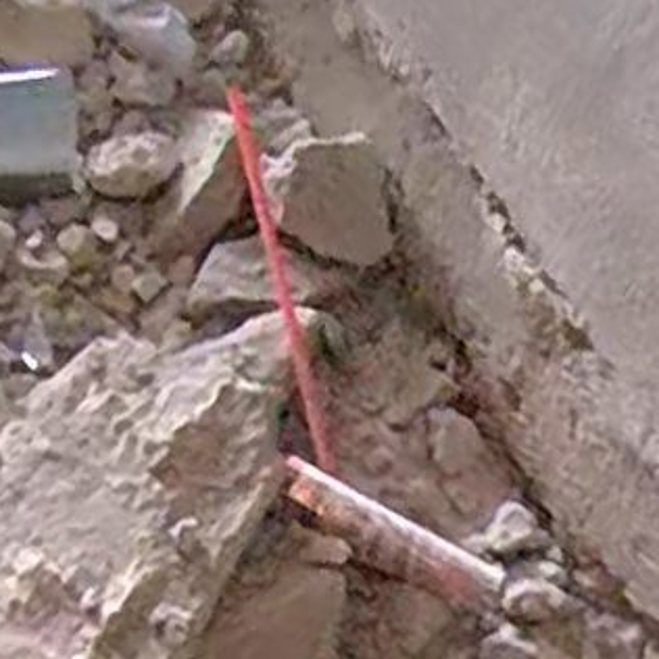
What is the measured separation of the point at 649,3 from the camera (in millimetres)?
482

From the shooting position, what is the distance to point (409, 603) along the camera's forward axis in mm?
644

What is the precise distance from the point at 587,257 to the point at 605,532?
0.139 m

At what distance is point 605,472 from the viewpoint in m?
0.617

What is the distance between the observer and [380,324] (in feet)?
2.378

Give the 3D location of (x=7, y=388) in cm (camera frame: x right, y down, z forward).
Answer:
(-16.9, 3.1, 68.5)

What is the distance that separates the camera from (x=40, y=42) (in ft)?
2.720

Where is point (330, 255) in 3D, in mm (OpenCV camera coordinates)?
(0, -41, 731)

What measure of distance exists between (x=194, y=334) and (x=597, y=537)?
0.236 m

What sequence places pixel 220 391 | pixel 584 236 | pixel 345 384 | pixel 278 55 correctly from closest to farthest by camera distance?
1. pixel 584 236
2. pixel 220 391
3. pixel 345 384
4. pixel 278 55

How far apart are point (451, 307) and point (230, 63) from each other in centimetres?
22.7

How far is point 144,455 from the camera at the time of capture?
62.3 centimetres

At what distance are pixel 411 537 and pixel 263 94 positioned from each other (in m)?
0.305

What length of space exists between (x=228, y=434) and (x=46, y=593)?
11.1 cm

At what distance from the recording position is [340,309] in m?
0.726

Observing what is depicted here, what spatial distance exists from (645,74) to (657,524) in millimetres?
199

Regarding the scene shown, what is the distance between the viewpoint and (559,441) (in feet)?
2.136

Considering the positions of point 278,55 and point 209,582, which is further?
point 278,55

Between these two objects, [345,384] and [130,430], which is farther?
[345,384]

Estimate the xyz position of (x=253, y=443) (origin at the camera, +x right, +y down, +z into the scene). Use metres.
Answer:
(-0.036, 0.054, 0.625)

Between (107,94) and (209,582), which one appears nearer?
(209,582)

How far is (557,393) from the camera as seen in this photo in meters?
0.635

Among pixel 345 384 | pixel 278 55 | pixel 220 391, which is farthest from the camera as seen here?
pixel 278 55
